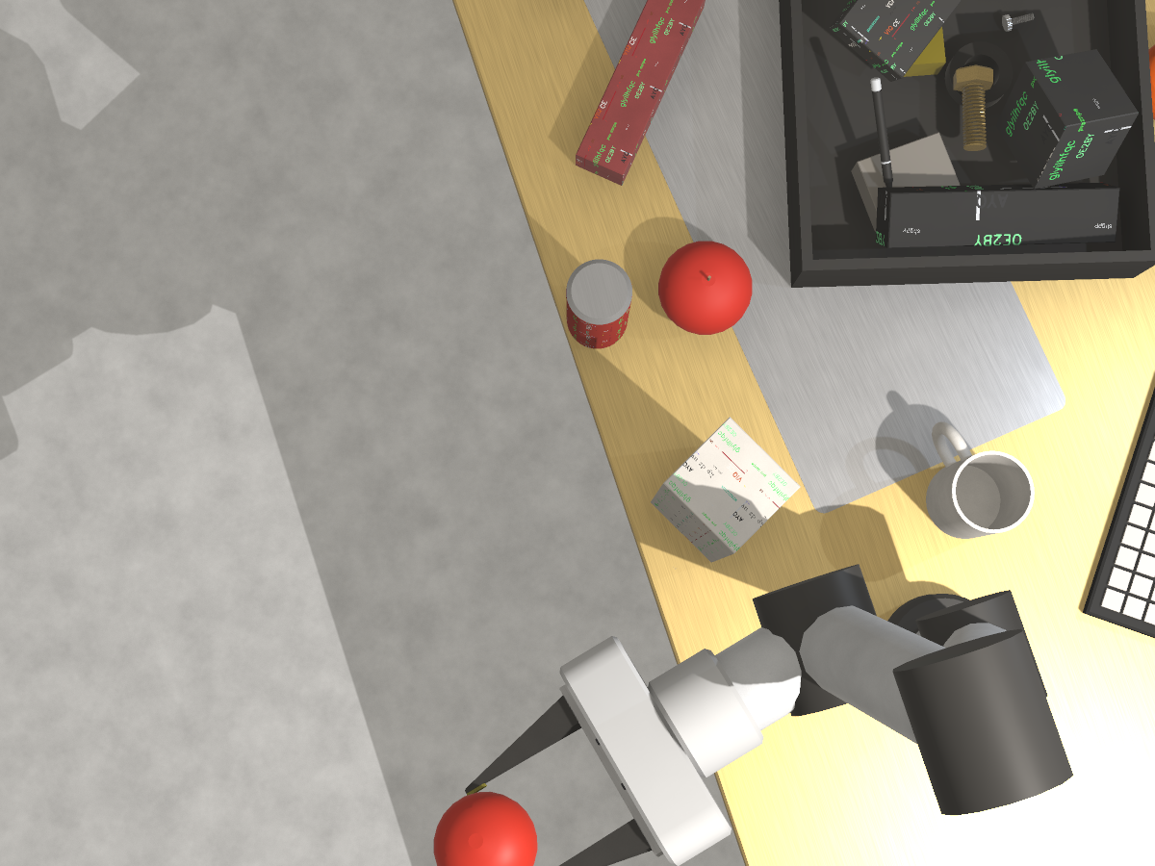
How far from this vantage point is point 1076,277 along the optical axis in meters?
1.50

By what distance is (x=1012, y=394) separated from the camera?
4.919 ft

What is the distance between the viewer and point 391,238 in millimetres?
2443

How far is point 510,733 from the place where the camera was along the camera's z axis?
93.31 inches

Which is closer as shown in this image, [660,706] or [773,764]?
[660,706]

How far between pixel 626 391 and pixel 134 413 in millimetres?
1131

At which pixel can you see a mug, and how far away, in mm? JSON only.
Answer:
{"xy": [979, 489], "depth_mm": 1487}

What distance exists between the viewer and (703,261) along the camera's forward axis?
1.44m

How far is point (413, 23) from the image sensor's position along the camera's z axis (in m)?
2.48

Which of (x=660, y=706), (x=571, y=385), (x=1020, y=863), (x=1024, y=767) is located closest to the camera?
(x=1024, y=767)

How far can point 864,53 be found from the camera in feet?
4.85

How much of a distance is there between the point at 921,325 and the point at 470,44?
1.540 ft

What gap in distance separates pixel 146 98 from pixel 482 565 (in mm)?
822

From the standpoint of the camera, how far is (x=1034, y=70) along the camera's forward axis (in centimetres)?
142.2

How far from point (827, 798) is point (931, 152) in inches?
22.02

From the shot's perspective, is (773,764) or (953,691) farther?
(773,764)

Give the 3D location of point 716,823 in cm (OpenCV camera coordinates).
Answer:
(9.0, 25.2, 111.5)

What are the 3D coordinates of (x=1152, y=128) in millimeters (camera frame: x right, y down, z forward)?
(482, -256, 1448)
